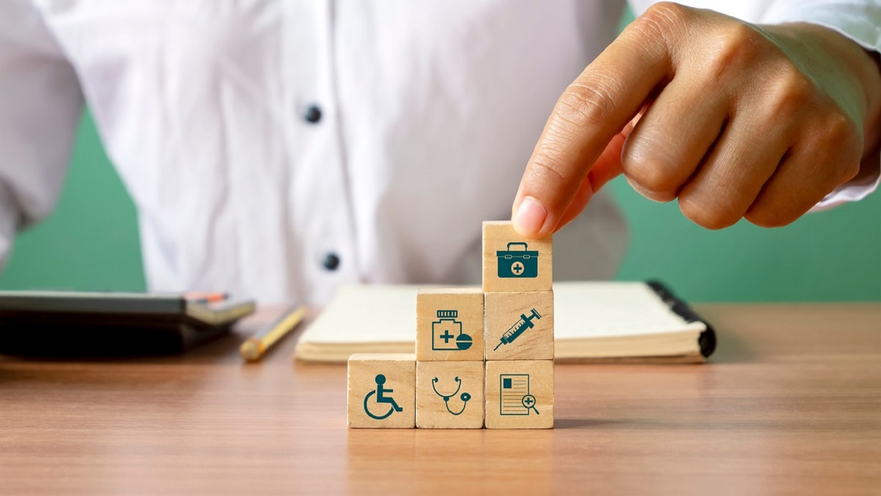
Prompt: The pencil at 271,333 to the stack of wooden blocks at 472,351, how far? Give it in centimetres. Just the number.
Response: 16.4

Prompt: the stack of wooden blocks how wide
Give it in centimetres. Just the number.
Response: 6.4

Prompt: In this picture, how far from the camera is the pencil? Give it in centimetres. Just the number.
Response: 54.4

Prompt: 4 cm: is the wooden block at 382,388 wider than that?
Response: Nope

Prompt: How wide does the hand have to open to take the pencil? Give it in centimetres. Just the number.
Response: 0.8

